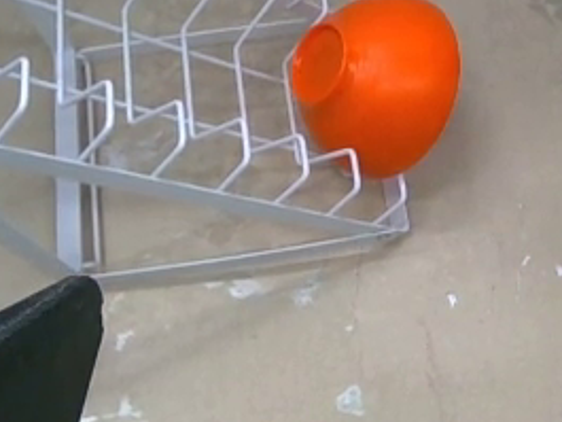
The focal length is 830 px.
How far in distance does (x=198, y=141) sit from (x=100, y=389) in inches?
6.37

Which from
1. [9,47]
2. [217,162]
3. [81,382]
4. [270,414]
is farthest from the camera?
[9,47]

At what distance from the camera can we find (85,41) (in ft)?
1.87

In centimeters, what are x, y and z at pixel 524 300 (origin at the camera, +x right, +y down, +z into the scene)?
(14.7, 5.4, 48.8)

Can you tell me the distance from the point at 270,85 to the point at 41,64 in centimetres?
15.2

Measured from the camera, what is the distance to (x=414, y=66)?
1.407 ft

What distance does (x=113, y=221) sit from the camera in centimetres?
51.8

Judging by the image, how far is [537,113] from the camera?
54.0cm

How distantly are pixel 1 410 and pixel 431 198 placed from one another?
42.1 centimetres

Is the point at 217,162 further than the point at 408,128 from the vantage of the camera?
Yes

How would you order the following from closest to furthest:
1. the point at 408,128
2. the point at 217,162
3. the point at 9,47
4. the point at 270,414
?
the point at 408,128
the point at 270,414
the point at 217,162
the point at 9,47

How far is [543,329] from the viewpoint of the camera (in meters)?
0.48

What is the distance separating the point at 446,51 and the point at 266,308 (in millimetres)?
181

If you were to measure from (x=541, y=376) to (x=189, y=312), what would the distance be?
0.21m

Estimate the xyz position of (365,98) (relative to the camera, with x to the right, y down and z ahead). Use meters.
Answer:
(0.045, -0.060, 0.432)

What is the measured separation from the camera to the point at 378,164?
1.503 feet

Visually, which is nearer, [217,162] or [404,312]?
[404,312]

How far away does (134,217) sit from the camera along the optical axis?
0.52 meters

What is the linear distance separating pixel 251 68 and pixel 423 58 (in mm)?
161

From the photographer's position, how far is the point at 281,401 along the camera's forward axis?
1.541ft

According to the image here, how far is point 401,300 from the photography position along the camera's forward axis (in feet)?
1.61

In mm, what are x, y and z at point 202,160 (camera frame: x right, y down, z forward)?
(-48, -33, 533)

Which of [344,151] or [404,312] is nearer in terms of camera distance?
[344,151]
